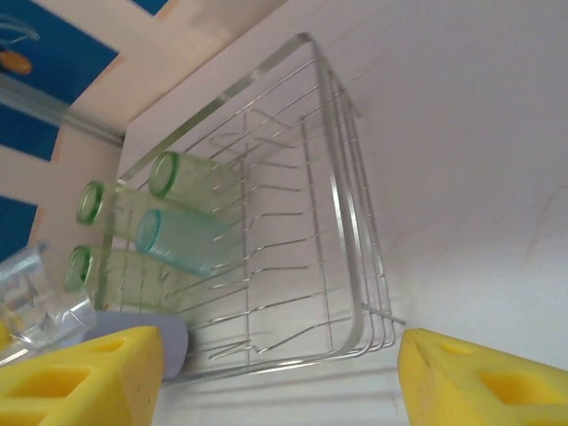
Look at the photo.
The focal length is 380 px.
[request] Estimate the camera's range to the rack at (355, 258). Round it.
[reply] About 10 inches.
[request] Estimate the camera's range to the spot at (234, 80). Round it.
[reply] About 26 inches.
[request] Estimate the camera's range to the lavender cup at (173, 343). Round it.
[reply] About 19 inches.
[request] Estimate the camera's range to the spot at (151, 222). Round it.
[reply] About 18 inches.
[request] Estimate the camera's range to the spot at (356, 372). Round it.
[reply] About 14 inches.
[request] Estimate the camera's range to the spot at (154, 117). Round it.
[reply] About 33 inches.
